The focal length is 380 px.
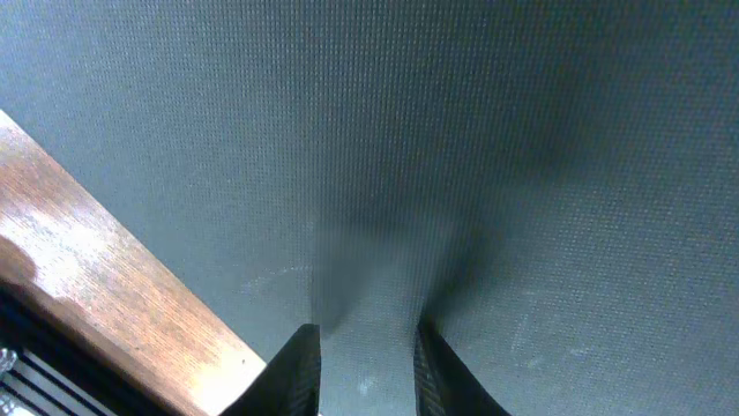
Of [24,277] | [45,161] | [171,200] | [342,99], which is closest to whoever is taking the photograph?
[342,99]

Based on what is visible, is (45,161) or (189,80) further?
(45,161)

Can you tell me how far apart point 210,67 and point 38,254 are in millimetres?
232

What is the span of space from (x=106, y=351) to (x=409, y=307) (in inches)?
9.84

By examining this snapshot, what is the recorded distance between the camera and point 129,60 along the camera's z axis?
0.268 feet

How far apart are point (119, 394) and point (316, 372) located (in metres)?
0.241

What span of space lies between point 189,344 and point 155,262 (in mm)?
57

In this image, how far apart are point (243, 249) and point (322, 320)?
2.9 centimetres

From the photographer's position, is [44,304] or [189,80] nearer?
[189,80]

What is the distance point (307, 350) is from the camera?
3.12 inches

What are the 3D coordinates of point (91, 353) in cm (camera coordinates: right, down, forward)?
(-18.6, 9.9, 25.2)

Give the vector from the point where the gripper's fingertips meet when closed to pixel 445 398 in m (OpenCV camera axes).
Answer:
(0.013, -0.003, -0.034)

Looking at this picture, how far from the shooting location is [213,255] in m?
0.101

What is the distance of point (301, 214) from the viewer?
90 millimetres

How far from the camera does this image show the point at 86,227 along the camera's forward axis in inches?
8.37

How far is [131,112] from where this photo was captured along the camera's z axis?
0.088 meters

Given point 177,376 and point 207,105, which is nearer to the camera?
point 207,105

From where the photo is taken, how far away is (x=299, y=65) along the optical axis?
7.4 centimetres

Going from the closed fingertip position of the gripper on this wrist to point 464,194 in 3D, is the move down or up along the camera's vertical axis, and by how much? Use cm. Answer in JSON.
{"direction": "up", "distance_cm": 3.7}

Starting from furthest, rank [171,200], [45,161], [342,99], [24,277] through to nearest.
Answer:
[24,277] → [45,161] → [171,200] → [342,99]

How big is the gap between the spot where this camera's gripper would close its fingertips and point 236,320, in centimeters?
4.0

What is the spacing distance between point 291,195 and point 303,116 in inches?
0.76

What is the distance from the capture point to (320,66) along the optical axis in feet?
0.241

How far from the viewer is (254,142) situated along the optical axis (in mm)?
85

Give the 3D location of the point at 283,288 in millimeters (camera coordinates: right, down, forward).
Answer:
(-22, 22, 100)

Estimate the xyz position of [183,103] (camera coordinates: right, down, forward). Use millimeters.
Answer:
(-41, -23, 84)

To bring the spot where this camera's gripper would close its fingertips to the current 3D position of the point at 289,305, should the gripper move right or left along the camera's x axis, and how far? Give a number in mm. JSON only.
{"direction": "left", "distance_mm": 21}
